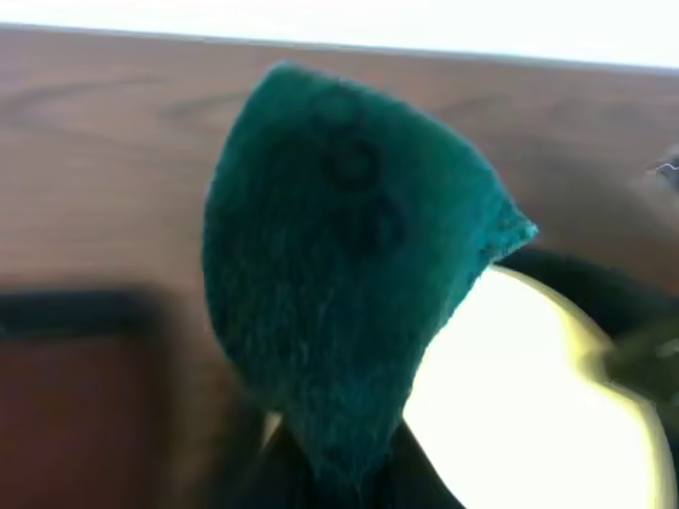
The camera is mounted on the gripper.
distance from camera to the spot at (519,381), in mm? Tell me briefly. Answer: From where the picture was taken, the spot at (519,381) is about 255 mm away.
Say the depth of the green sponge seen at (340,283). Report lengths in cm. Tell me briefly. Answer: The range from the camera to the green sponge seen at (340,283) is 6.7 cm.
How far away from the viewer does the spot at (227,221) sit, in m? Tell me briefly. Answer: The spot at (227,221) has a depth from the camera of 0.072 m.
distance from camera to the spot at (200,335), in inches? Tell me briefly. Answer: The camera is separated from the spot at (200,335) by 9.8 in.
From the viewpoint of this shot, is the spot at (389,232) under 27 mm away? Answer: no
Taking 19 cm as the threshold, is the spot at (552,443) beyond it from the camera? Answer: yes
